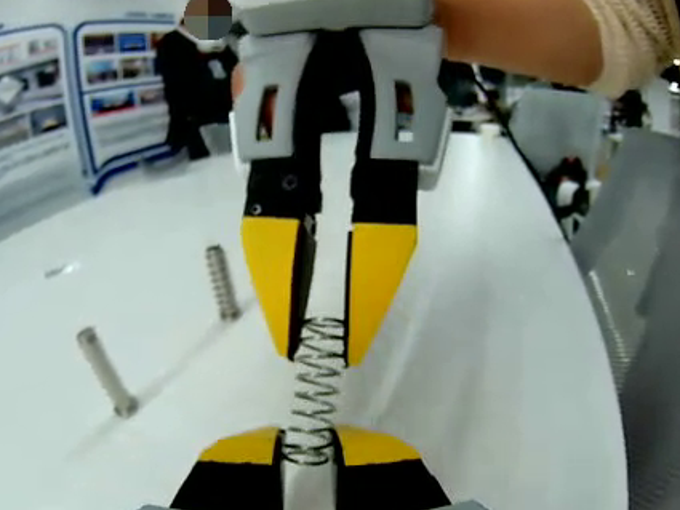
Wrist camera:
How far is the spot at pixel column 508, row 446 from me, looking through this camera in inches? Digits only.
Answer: 5.1
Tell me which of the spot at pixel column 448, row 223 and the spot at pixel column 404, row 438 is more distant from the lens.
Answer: spot at pixel column 448, row 223
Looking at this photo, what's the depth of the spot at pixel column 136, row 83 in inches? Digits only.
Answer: 74.1
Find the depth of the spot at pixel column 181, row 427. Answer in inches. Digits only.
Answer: 5.8
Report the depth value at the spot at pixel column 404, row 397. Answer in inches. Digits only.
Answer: 6.6
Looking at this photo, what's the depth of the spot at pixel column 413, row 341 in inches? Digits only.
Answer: 8.2
